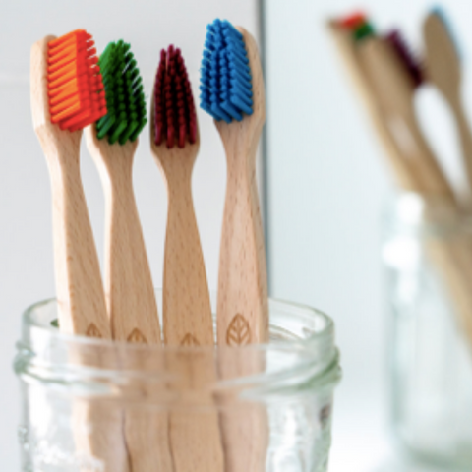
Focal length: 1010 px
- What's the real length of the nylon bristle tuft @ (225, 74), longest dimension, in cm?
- 2.7 cm
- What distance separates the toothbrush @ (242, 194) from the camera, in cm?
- 26.6 cm
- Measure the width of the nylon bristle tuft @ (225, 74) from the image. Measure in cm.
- 1.3 cm
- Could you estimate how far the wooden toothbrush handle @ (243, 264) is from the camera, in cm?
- 26.4 cm
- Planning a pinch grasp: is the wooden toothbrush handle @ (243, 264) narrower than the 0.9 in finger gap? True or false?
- true
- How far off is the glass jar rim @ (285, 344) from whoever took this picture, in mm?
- 238 mm
